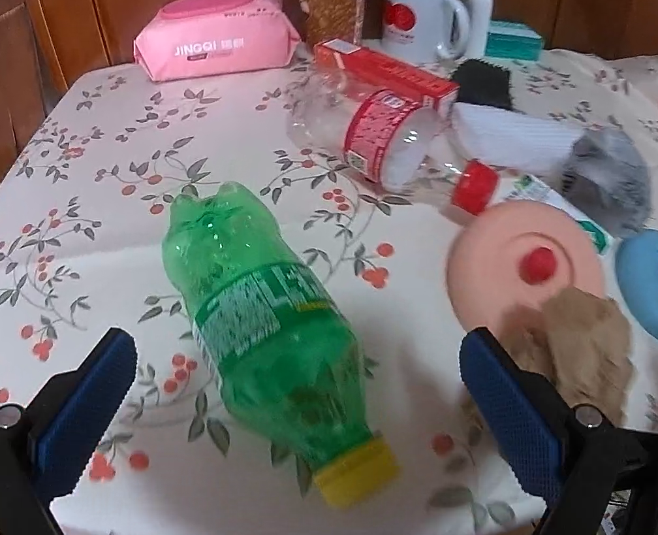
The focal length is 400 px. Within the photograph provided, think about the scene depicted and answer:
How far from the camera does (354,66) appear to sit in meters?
0.322

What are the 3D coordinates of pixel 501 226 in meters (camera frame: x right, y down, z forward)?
(0.098, -0.021, 0.212)

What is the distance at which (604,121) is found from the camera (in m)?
0.343

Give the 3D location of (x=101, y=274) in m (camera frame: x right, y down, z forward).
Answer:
(-0.144, 0.008, 0.227)

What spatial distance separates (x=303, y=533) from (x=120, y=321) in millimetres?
151

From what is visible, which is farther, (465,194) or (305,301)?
(465,194)

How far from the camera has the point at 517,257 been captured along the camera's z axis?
0.670 ft

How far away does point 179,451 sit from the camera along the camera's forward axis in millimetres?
167

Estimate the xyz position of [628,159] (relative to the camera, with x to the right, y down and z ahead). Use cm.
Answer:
(18.0, -5.6, 18.4)

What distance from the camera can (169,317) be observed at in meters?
0.211

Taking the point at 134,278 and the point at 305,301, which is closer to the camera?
the point at 305,301

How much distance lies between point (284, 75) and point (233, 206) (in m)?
0.256

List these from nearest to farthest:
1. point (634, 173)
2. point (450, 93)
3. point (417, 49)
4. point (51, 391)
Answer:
point (51, 391) < point (634, 173) < point (450, 93) < point (417, 49)

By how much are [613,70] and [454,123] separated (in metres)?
0.333

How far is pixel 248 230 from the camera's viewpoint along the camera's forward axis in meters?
0.172

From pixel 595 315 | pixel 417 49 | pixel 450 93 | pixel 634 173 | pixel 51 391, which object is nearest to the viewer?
pixel 51 391

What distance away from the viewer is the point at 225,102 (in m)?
0.346

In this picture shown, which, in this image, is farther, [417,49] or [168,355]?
[417,49]

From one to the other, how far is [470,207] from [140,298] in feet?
0.663

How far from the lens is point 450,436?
0.569 feet

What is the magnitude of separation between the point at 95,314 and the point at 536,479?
0.754ft

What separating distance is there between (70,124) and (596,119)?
0.565 metres

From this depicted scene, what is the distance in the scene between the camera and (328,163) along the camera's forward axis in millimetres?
291
